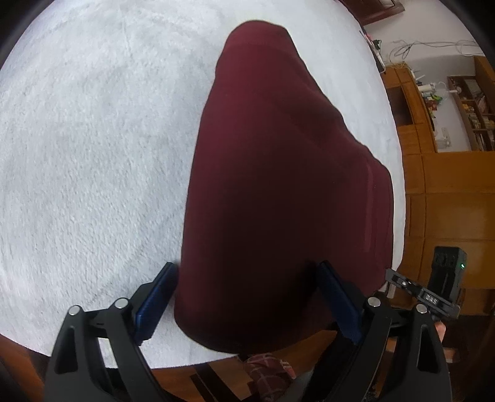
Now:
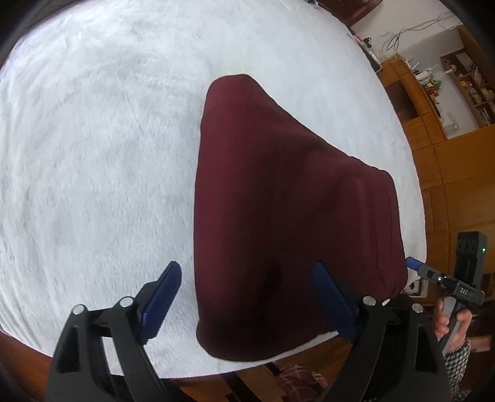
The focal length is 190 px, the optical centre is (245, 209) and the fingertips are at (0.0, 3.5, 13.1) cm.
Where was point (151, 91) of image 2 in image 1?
[152, 24]
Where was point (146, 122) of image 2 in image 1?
[140, 51]
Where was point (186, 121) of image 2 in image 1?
[187, 58]
